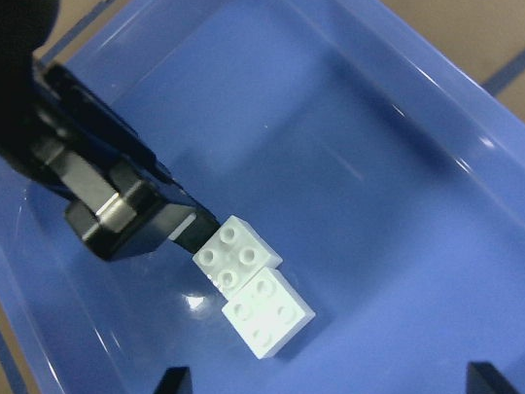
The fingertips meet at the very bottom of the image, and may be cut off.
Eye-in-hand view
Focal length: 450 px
The distance from the camera to the block at [265, 311] is 0.22 m.
To line up with the block at [265, 311], the gripper must shift left.
